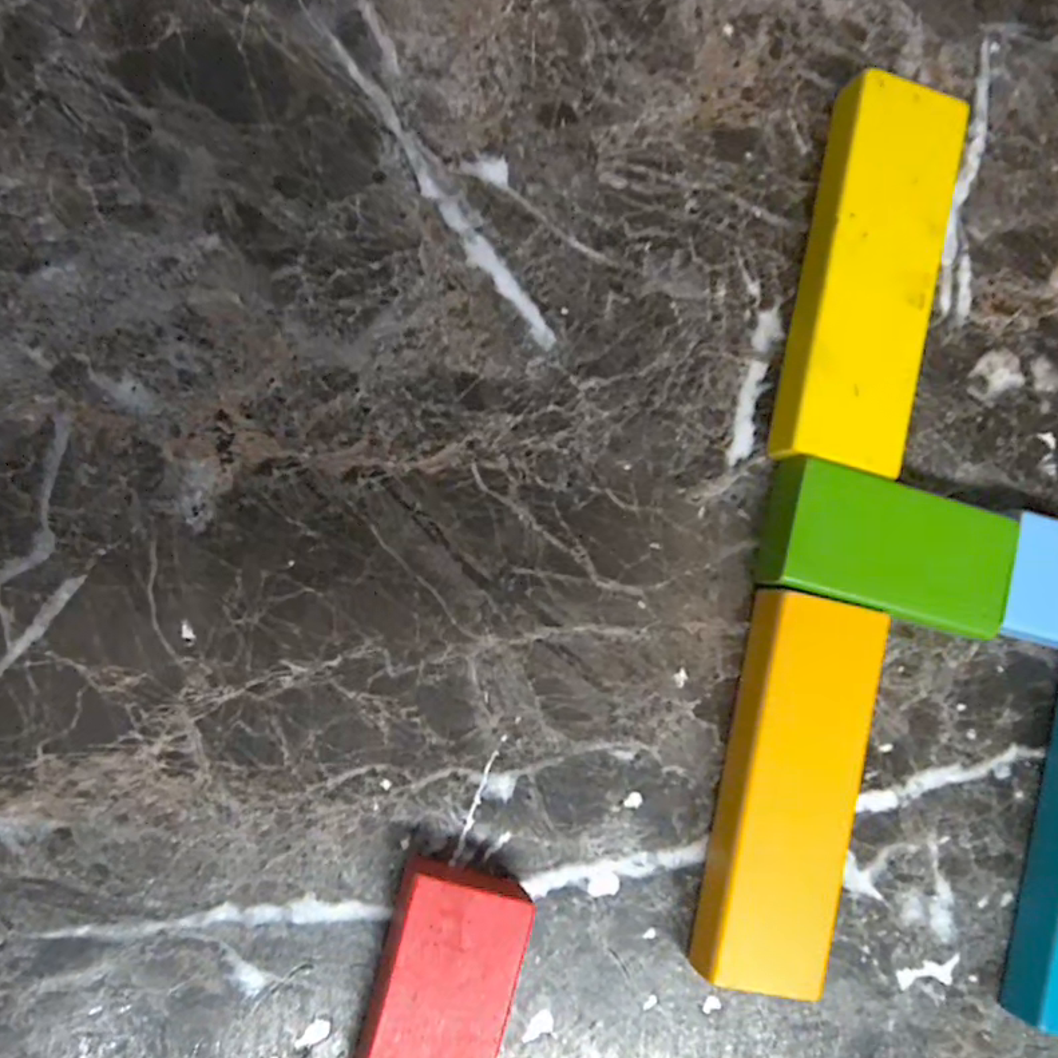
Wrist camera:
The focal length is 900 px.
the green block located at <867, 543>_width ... 3 centimeters.
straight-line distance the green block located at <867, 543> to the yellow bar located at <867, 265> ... 6 centimeters.
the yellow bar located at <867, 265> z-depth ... 22 centimeters.
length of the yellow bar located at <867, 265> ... 9 centimeters.
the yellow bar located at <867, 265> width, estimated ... 3 centimeters.
